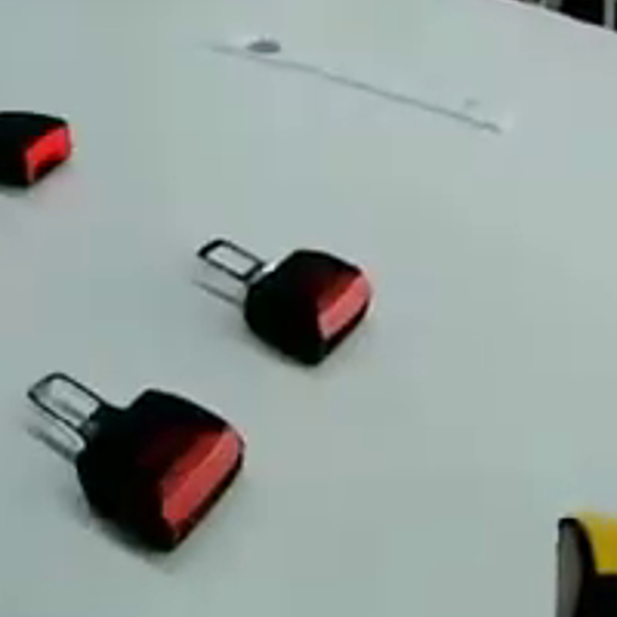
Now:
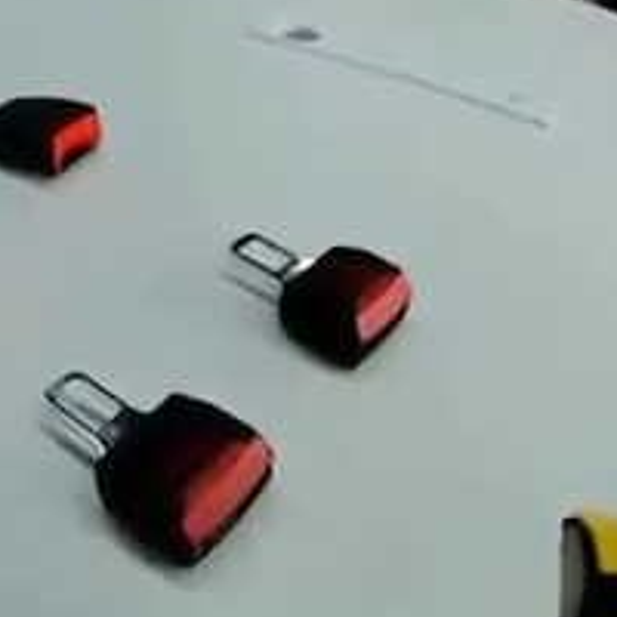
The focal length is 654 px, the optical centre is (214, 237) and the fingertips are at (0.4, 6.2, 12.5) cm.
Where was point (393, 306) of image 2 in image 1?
[353, 306]
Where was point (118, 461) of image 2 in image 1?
[97, 454]
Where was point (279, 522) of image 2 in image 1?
[254, 511]
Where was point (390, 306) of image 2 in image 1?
[350, 306]
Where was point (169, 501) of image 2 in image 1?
[148, 491]
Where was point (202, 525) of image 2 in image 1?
[178, 513]
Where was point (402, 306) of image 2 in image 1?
[362, 306]
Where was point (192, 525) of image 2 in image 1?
[170, 513]
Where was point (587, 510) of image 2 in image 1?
[582, 511]
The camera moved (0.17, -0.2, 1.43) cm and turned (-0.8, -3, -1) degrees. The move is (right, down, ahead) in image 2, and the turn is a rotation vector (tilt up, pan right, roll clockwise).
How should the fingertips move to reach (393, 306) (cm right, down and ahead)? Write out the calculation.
Same point in image 1: (353, 306)
Lens distortion: small
Without the rotation = (353, 306) rotated by (0.8, 3, 1) degrees = (388, 300)
Disparity in y = 300 - 306 = -6 px, too small to triangulate
Estimated depth ≈ 27.7 cm
Right of the camera ≈ 7.8 cm
Down from the camera ≈ 3.0 cm
Offset = (right, down, depth) - fingertips = (7.8, 3.0, 27.7) - (0.4, 6.2, 12.5) = (7.4, -3.2, 15.2) cm
Between the fingers? no
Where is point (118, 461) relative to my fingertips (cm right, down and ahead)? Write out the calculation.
Same point in image 1: (97, 454)
Lens distortion: large, but it has little effect on this depth
Without the rotation = (97, 454) rotated by (0.8, 3, 1) degrees = (129, 440)
Disparity in y = 440 - 461 = -21 px
Pixels from centre = 440 - 237 = 203 px
Depth = (focal length × move down - pixels from centre × move ahead) / disparity = (654 × (-0.2) - 203 × 1.43) / (-21) = (-130.8 - 290.29) / (-21) = -421.09 / (-21) = 20.1 cm
Right of the camera ≈ -3.1 cm
Down from the camera ≈ 7.2 cm
Offset = (right, down, depth) - fingertips = (-3.1, 7.2, 20.1) - (0.4, 6.2, 12.5) = (-3.5, 1.0, 7.6) cm
Between the fingers? no
